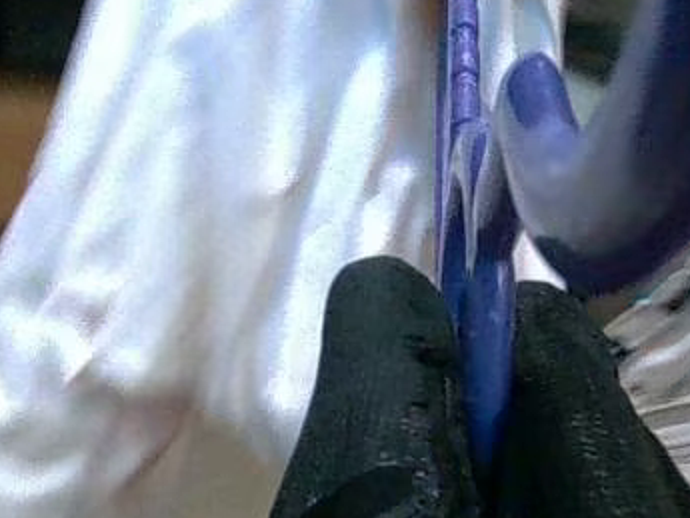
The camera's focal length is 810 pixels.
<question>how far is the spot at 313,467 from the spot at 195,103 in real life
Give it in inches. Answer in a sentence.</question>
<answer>The actual distance between the spot at 195,103 and the spot at 313,467 is close to 7.1 in.</answer>
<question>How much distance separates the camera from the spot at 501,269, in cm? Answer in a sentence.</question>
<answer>The spot at 501,269 sits 8.0 cm from the camera.</answer>
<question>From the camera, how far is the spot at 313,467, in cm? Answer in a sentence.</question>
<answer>The spot at 313,467 has a depth from the camera of 6.3 cm.</answer>
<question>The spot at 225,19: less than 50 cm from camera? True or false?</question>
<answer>True</answer>
